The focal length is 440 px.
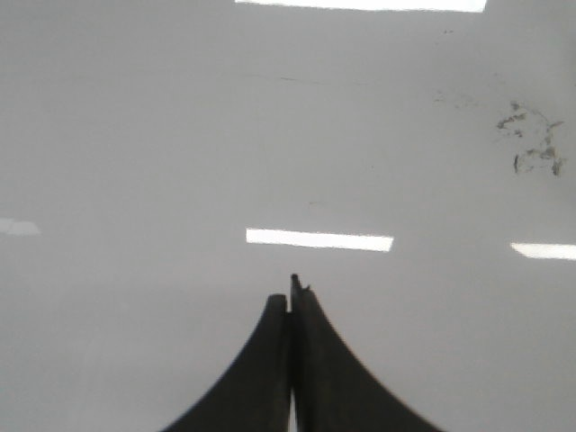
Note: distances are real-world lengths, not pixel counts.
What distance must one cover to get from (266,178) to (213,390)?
0.897 feet

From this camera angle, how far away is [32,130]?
0.346m

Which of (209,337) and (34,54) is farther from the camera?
(34,54)

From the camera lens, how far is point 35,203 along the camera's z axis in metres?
0.336

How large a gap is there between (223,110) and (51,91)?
0.136 m

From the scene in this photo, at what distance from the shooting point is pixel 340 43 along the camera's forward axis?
0.356 meters

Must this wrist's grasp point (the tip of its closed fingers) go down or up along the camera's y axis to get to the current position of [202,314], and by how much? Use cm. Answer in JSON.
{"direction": "down", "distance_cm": 4.8}

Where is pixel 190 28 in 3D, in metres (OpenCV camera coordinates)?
(-0.076, -0.143, 0.359)

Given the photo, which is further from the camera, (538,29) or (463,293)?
(538,29)

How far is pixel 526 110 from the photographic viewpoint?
349 mm

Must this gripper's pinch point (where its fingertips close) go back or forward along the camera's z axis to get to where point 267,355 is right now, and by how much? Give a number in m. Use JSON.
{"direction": "back", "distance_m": 0.034}

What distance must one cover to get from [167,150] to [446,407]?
27.8cm

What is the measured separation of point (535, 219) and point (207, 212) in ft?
0.810

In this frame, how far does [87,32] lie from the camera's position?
35.9 cm

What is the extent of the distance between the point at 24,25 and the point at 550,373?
1.579 feet

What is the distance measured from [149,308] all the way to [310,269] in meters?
0.121

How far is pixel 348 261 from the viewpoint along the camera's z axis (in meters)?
0.332

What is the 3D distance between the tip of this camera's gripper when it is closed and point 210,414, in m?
0.053

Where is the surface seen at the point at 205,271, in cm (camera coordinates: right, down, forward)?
(-5.9, 4.9, 33.1)

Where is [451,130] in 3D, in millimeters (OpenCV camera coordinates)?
(129, -59, 346)

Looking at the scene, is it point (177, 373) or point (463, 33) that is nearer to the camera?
point (177, 373)

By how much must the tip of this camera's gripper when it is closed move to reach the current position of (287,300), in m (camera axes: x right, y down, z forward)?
(-0.001, 0.033, 0.187)

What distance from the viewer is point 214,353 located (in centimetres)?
32.3

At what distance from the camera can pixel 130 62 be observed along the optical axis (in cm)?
35.5

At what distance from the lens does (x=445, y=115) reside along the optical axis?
0.348 metres
